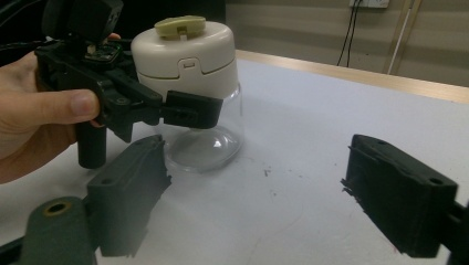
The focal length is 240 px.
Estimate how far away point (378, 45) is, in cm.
122.0
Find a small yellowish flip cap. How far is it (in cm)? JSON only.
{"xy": [186, 24], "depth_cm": 15.4}
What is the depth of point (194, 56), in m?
0.158
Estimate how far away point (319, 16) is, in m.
1.297
